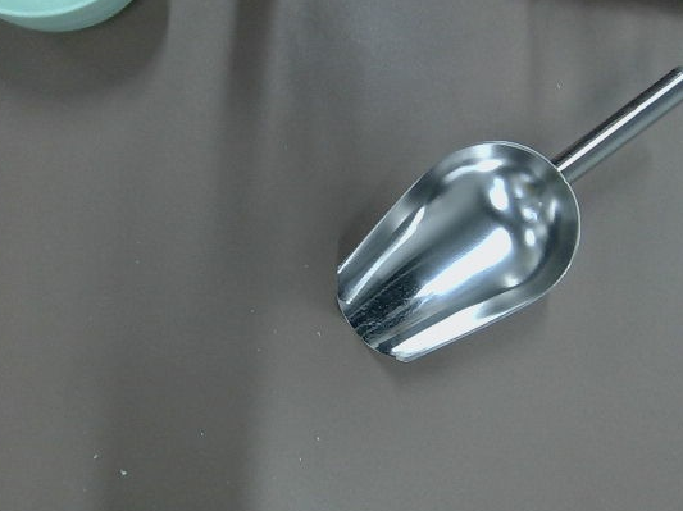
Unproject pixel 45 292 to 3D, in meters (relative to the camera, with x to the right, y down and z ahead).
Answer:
(-0.183, 0.023, 0.362)

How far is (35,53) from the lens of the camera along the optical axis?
380mm

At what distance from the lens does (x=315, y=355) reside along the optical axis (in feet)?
1.195

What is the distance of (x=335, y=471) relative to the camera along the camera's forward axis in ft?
1.168

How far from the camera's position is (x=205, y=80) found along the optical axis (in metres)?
0.383

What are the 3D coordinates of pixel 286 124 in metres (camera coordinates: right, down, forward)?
(-0.035, -0.084, 0.381)

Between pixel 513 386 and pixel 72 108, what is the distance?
0.329 metres

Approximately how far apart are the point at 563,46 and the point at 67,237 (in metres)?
0.343

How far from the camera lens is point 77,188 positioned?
0.371m

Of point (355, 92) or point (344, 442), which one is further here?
point (355, 92)

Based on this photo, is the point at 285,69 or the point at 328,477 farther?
the point at 285,69

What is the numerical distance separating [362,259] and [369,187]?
5.3 centimetres

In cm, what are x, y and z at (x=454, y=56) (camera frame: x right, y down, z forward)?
(7.4, -13.0, 39.2)

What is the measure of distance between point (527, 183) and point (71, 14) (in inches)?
10.85

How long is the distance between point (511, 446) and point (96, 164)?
12.29 inches

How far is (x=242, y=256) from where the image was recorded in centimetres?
37.0

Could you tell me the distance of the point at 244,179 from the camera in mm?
376

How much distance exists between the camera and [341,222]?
37.5 cm

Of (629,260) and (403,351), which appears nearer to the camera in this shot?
(403,351)

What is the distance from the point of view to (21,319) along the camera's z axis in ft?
1.179

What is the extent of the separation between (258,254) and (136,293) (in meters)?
0.079
